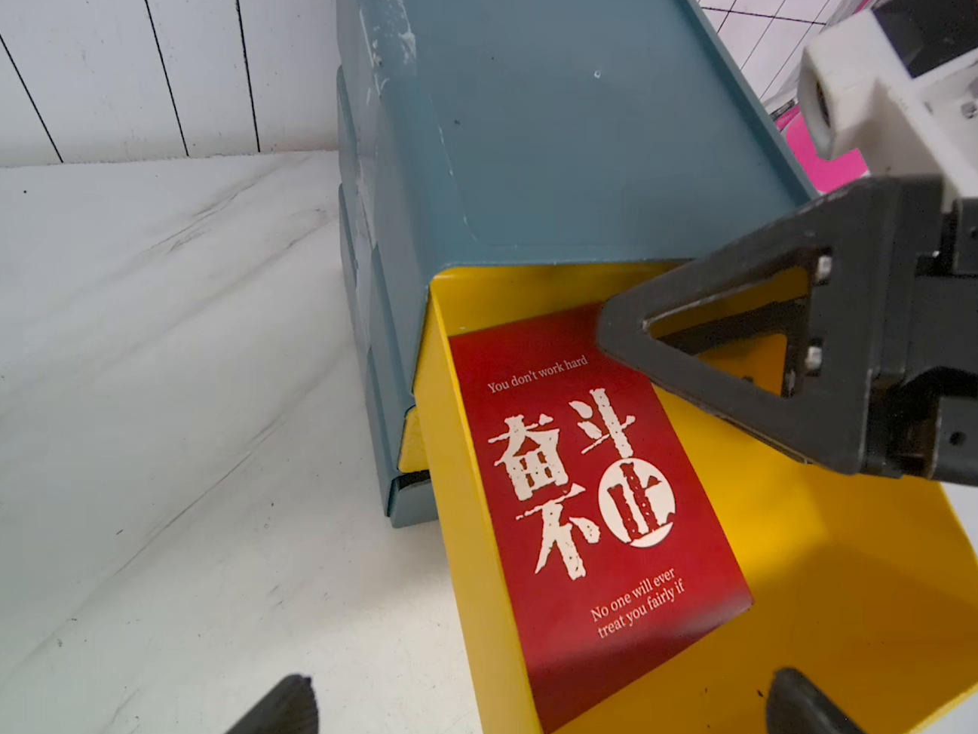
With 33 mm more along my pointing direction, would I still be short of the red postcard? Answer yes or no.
yes
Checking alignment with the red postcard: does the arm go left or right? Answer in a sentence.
Compared with the jaws, the red postcard is off to the right.
